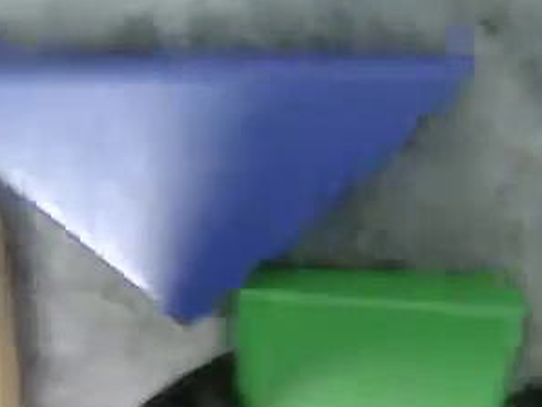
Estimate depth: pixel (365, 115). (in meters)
about 0.090 meters

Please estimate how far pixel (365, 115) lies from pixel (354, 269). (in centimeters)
about 2.6 centimeters

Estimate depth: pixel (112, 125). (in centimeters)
about 9.3 centimeters

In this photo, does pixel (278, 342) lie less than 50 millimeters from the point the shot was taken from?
no

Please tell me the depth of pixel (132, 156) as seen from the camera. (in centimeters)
about 9.4 centimeters

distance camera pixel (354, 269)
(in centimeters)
about 10.8 centimeters

